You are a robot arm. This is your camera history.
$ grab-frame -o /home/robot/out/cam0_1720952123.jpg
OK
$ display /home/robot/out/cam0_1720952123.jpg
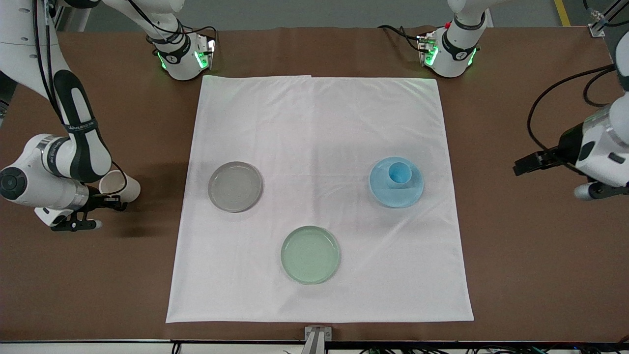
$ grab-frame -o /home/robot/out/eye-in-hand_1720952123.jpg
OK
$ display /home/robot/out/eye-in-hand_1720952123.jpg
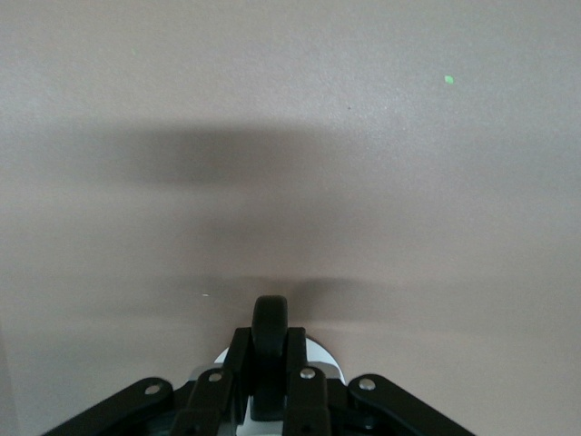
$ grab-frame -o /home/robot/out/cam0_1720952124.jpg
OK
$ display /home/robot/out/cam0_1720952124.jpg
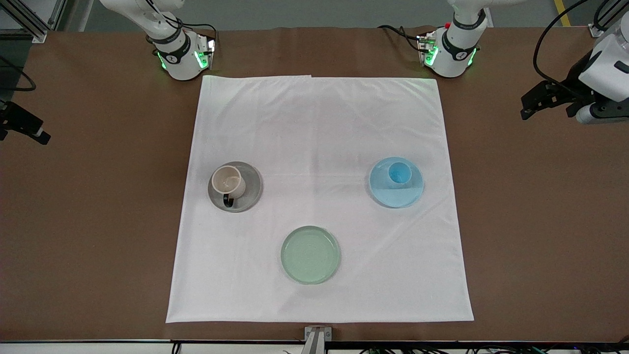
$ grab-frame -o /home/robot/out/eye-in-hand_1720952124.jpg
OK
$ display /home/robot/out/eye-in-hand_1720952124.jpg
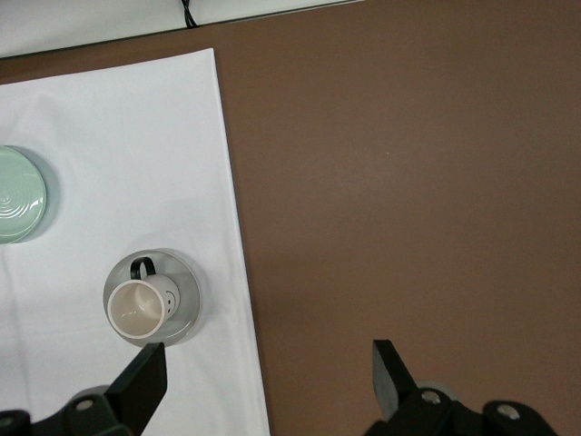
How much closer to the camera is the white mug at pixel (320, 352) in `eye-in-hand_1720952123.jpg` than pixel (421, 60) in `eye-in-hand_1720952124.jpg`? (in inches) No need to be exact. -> 16 in.
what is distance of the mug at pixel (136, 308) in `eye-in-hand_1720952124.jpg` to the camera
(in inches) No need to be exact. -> 25 in.
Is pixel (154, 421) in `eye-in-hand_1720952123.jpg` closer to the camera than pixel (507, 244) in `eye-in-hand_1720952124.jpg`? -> Yep.
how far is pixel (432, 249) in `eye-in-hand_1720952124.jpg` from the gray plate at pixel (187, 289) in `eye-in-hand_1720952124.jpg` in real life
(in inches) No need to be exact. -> 18 in.
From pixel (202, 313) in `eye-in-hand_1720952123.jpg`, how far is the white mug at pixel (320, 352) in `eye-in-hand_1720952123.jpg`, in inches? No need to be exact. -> 3 in.
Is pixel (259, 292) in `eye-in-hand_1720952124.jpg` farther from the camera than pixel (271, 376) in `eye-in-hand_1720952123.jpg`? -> Yep.
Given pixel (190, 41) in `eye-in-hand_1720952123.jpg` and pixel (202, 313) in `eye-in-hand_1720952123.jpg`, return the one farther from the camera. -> Pixel (202, 313) in `eye-in-hand_1720952123.jpg`.
